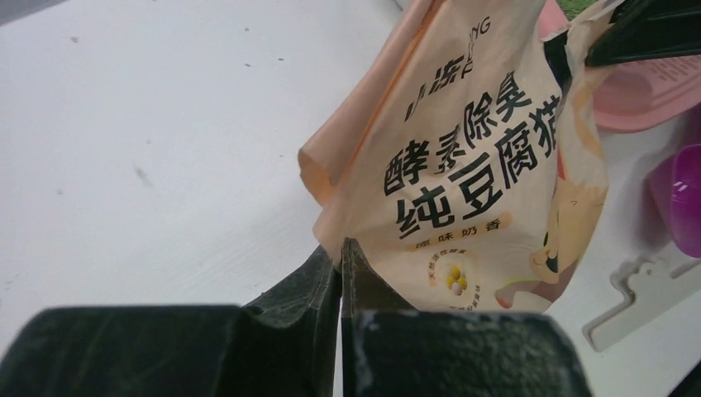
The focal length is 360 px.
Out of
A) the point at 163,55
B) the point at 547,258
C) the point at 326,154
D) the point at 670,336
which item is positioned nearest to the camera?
the point at 326,154

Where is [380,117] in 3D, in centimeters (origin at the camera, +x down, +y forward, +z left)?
(-2.6, 11.0, -0.8)

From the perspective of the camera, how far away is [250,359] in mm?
40

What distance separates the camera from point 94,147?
35.7 cm

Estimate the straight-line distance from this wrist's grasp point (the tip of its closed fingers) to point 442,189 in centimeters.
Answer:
4.9

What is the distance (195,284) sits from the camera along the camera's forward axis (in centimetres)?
31.0

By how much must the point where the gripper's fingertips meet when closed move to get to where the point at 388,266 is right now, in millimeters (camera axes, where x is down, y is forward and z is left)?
(13, 14, -20)

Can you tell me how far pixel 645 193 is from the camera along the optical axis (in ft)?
1.18

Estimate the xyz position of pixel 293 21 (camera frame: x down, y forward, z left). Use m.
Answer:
(-0.218, 0.428, 0.074)

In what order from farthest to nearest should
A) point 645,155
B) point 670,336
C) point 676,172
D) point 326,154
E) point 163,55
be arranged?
1. point 163,55
2. point 645,155
3. point 676,172
4. point 670,336
5. point 326,154

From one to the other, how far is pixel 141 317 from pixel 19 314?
1.242 feet

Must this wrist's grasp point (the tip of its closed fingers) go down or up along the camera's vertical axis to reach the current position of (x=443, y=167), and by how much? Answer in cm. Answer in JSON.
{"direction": "up", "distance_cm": 3.2}

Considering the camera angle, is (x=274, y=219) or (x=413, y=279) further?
(x=274, y=219)

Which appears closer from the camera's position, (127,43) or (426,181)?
(426,181)

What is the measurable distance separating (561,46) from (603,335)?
0.24m

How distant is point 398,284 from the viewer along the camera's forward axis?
167mm

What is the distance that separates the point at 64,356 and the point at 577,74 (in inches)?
11.20

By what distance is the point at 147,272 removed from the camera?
1.026 feet

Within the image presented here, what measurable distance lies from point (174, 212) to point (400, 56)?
0.29 metres

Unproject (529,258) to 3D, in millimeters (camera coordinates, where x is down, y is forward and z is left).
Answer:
(32, 204, -100)

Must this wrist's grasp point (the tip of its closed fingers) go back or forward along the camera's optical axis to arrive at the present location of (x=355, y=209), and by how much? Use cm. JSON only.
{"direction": "back", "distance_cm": 1.9}

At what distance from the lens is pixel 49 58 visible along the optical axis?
1.297 feet

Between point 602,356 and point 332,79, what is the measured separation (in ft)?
1.21

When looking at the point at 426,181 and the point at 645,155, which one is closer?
the point at 426,181

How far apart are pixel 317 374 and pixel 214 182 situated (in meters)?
0.31

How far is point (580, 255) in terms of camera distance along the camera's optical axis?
23.9 centimetres

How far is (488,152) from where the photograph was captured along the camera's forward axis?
168mm
